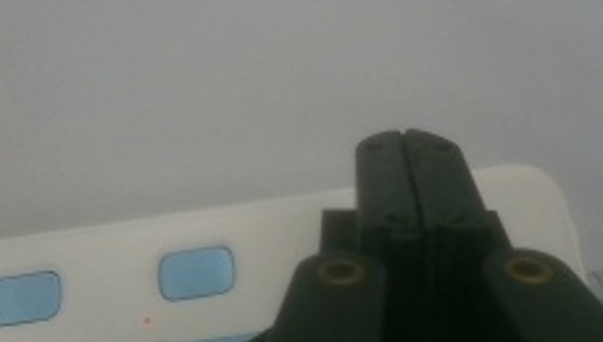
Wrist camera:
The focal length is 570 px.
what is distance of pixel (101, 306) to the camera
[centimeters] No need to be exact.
approximately 14 cm
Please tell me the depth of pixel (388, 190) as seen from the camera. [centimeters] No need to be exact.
approximately 9 cm
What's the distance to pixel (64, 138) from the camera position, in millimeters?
approximately 188 mm
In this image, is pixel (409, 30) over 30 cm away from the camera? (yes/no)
no
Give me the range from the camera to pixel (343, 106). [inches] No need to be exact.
approximately 7 in
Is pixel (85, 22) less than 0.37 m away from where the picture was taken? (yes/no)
yes
